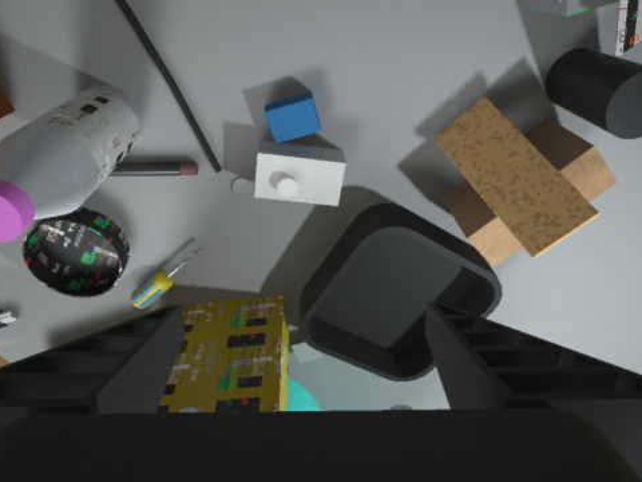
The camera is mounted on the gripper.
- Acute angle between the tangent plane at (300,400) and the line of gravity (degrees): 4
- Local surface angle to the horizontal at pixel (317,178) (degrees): 0
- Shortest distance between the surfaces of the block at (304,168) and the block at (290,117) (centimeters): 0.5
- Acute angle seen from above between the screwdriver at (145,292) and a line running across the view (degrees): 40
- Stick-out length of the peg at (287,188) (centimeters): 0.7
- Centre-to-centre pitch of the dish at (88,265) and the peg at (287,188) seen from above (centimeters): 21.5
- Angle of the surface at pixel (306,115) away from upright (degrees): 90
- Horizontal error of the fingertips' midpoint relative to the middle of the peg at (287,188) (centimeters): 6.8
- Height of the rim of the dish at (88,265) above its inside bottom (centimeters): 2.5
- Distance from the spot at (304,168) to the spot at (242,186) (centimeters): 6.9
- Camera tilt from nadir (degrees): 32
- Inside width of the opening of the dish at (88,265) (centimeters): 8.4
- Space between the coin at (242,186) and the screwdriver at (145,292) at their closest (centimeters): 6.2
